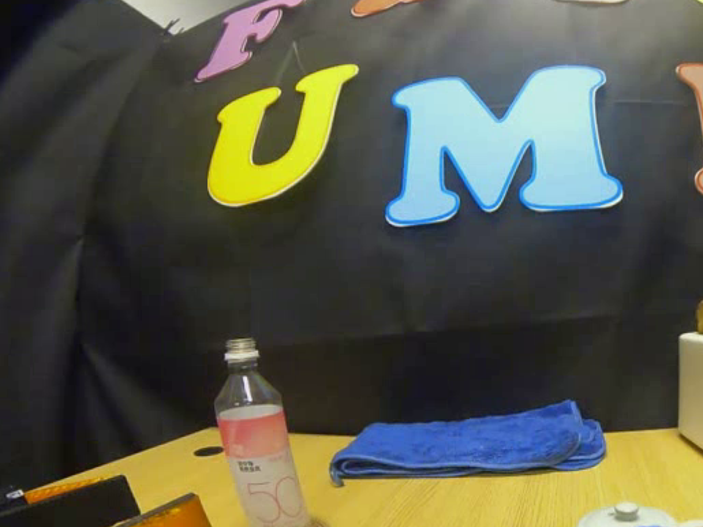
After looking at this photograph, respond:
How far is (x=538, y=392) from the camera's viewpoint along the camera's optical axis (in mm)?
565

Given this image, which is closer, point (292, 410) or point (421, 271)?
point (421, 271)

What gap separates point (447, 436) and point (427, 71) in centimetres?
68.8

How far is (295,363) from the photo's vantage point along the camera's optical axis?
740 millimetres

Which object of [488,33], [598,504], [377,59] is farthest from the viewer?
[377,59]

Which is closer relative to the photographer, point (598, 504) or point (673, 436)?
point (598, 504)

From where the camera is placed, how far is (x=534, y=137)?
0.621 m

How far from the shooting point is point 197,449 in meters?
0.692

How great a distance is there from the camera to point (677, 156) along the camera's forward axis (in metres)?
0.525

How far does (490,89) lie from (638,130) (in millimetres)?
256

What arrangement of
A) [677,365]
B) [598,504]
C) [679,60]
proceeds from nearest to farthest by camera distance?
[598,504], [677,365], [679,60]

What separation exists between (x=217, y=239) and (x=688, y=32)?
0.977 meters

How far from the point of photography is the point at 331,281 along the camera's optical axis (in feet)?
2.351

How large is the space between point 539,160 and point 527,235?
0.138 metres

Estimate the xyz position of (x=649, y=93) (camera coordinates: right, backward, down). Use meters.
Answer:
(0.435, -0.561, -0.355)

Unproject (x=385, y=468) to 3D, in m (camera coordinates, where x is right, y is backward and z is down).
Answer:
(0.024, -0.483, 0.278)

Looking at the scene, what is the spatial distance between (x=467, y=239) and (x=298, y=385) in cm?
39.7

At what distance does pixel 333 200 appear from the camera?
734 millimetres

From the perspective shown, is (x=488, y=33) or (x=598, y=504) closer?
(x=598, y=504)

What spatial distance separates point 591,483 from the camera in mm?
348

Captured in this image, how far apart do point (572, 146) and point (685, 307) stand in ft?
1.097

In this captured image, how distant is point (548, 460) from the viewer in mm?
414

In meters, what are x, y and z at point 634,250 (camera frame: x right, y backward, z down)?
(0.396, -0.531, -0.035)
